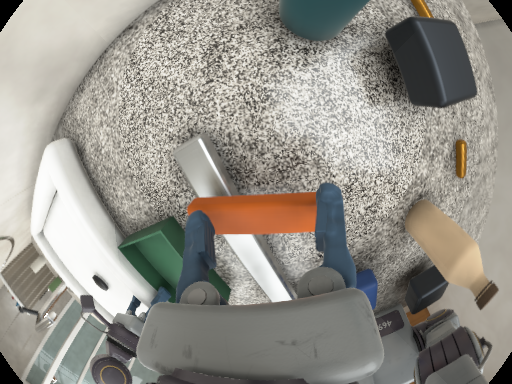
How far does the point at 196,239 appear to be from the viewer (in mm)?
100

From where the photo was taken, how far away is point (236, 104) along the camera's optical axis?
0.163 meters

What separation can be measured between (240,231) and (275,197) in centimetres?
4.0

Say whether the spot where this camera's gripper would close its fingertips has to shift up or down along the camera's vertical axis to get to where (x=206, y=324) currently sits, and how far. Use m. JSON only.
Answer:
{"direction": "down", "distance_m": 0.025}

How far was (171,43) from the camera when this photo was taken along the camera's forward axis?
0.136 m

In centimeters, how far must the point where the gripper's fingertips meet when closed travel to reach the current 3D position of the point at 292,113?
10.1

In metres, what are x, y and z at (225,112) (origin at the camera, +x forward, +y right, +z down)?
(0.167, -0.030, -0.079)

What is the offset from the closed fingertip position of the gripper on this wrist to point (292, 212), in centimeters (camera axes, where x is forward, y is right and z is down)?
(1.3, 2.4, 0.3)

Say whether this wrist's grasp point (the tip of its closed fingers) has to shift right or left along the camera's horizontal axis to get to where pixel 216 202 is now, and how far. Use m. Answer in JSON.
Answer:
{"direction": "left", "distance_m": 0.036}

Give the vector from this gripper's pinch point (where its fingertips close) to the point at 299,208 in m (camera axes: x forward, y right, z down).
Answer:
(0.011, 0.029, 0.000)

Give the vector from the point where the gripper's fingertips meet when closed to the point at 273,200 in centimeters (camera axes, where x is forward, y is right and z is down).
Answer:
(1.7, 0.9, -0.6)

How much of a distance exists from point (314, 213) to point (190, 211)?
10.0 centimetres

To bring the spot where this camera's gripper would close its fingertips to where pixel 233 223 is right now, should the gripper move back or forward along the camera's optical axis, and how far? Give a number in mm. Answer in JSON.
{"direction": "forward", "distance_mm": 22}

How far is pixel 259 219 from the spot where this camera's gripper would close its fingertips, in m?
0.020

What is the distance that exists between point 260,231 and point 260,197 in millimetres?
28

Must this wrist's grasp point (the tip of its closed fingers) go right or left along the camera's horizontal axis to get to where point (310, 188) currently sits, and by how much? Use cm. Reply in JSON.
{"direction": "right", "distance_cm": 5.5}

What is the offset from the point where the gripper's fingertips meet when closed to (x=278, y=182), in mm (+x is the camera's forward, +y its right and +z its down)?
(70, 20, -22)

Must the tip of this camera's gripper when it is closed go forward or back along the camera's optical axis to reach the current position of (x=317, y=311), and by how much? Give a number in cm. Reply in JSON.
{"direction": "back", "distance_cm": 8.6}

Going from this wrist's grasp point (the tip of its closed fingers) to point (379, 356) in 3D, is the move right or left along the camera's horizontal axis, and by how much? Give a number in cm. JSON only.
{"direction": "right", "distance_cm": 2.4}

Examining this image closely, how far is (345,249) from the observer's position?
6.8cm
